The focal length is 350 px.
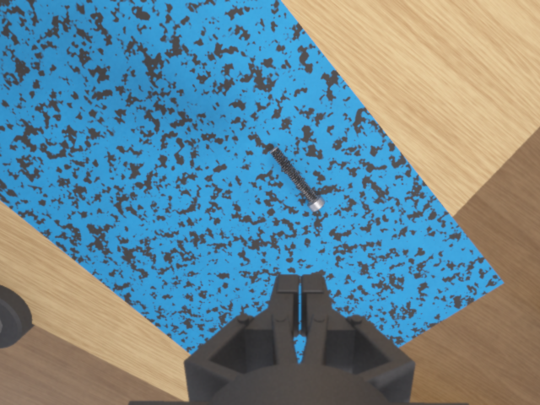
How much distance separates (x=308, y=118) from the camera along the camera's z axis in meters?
0.35

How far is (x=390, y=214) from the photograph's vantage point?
1.235 feet

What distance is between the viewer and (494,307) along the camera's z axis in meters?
1.37

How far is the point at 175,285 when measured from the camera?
0.44 meters

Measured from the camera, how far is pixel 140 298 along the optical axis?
0.45 meters

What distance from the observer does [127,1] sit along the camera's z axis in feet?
1.09

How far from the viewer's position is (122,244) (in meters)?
0.43

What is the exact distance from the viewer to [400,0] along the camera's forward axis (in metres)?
0.30

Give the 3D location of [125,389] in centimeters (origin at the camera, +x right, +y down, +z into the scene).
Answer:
(-69.3, 90.5, 174.8)

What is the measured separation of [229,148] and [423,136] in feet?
0.67

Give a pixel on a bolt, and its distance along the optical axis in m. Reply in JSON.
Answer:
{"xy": [298, 180], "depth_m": 0.360}

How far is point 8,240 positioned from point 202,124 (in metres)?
0.28

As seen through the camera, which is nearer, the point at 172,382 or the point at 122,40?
the point at 122,40

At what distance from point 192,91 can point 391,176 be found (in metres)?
0.22

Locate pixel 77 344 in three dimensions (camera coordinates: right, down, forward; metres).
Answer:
(-0.257, 0.192, 0.492)

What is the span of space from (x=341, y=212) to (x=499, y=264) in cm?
126.4
